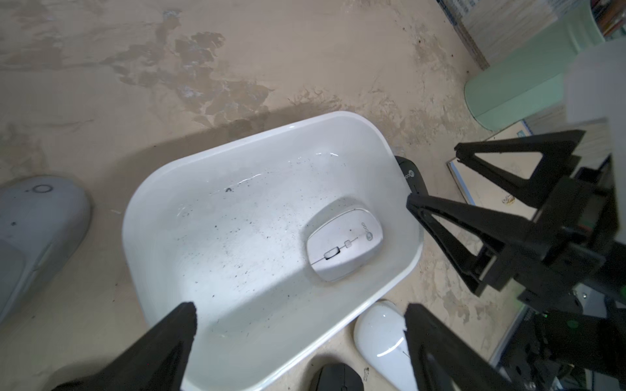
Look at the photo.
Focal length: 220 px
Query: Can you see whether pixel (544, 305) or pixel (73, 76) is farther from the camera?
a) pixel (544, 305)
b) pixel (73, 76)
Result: b) pixel (73, 76)
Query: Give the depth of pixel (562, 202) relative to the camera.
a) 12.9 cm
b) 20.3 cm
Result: a) 12.9 cm
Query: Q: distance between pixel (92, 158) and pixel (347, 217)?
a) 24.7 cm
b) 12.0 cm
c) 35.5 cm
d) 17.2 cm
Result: a) 24.7 cm
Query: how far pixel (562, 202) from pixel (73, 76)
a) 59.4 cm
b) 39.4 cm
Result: b) 39.4 cm
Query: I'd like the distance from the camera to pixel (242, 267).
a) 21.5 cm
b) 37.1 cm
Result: a) 21.5 cm
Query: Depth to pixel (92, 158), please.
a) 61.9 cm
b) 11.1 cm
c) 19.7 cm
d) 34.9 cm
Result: c) 19.7 cm
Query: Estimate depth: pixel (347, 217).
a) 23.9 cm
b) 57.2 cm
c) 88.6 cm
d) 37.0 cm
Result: a) 23.9 cm
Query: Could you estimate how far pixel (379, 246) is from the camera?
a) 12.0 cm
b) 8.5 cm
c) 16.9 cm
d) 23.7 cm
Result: d) 23.7 cm
